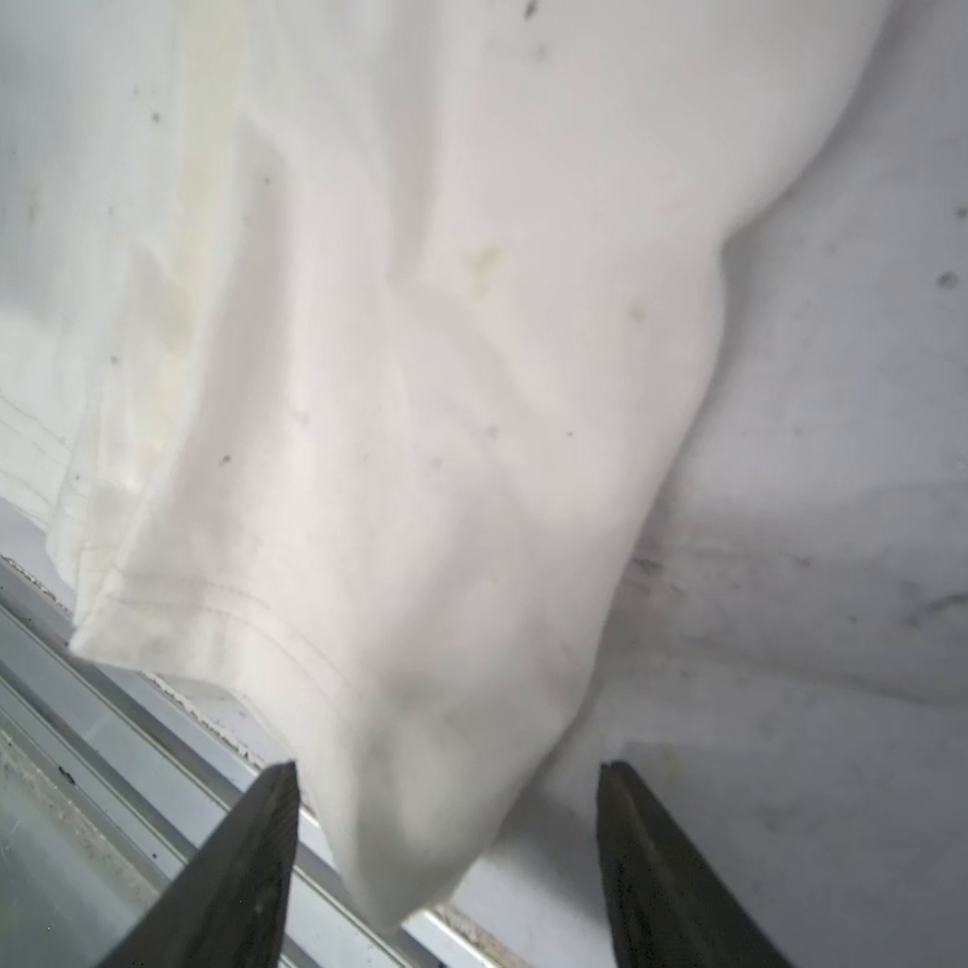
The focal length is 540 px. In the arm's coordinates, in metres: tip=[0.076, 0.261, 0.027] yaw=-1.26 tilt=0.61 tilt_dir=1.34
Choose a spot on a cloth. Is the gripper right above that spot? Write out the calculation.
Cloth: pixel (321, 310)
Spot straight below the gripper: (445, 785)
Offset right in the image: about -0.031 m
Offset up in the image: about 0.077 m
Image right, in the arm's axes = (cos(yaw), sin(yaw)) = (cos(-1.26), sin(-1.26)) = (0.306, -0.952)
Image up, in the arm's axes = (-sin(yaw), cos(yaw)) = (0.952, 0.306)
Move = offset right * image right + offset up * image up = -0.031 * (0.306, -0.952) + 0.077 * (0.952, 0.306) = (0.064, 0.053) m
Goal = tip + move = (0.076, 0.261) + (0.064, 0.053) = (0.140, 0.314) m
Length of the move = sqrt(0.064^2 + 0.053^2) = 0.083 m
Lined up (within 0.02 m)? 0.083 >= 0.02, so no
